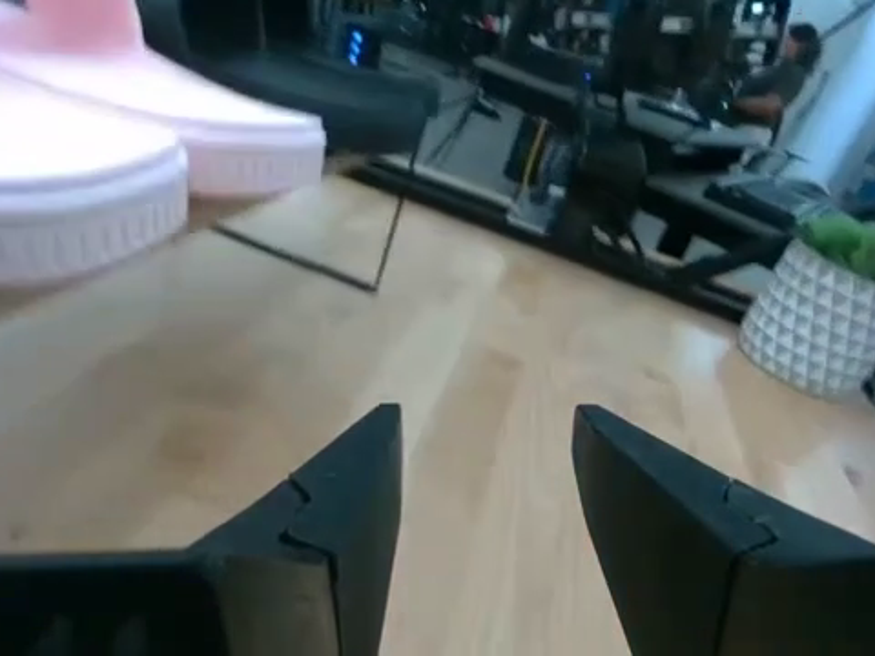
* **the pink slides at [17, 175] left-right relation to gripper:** left
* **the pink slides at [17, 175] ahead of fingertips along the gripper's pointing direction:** 33 mm
